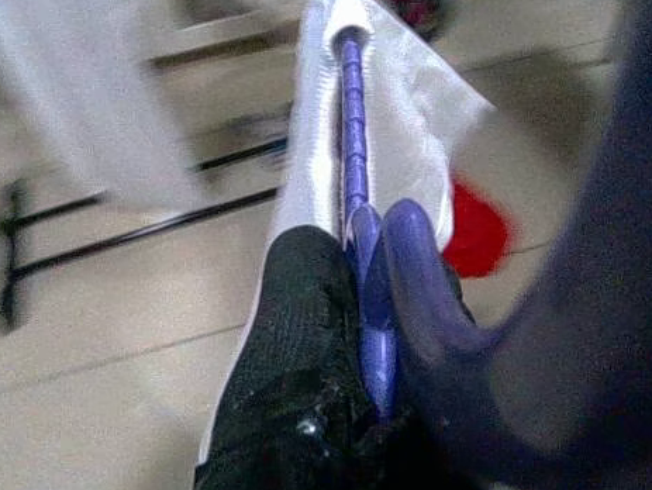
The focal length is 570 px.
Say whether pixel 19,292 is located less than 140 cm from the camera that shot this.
Yep
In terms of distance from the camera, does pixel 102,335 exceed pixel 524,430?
Yep
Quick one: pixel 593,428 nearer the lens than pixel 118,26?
Yep
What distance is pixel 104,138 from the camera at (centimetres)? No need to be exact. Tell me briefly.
101 cm, roughly.
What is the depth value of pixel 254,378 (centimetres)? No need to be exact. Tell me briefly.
About 7 cm.
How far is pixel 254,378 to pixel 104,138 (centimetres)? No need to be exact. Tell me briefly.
105 cm or so.
